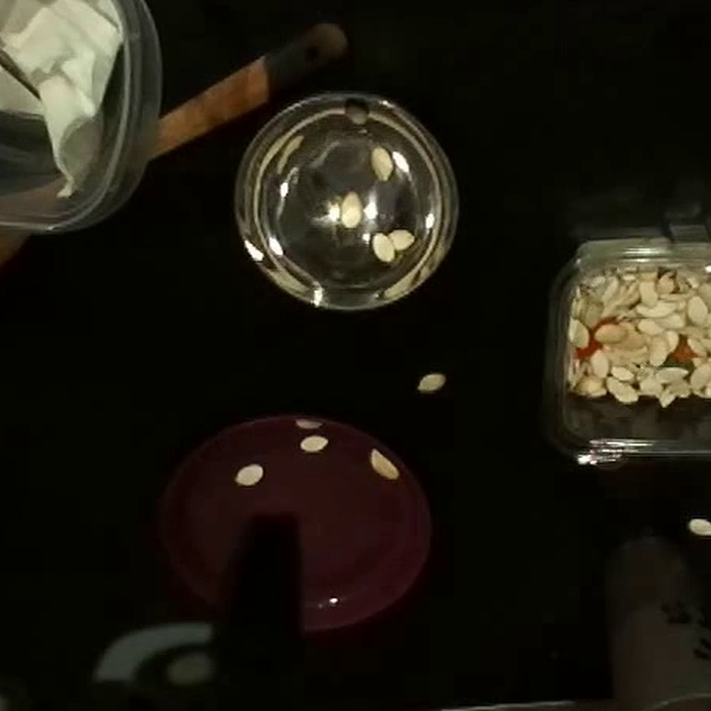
The width of the silver bowl is 12.3 centimetres.
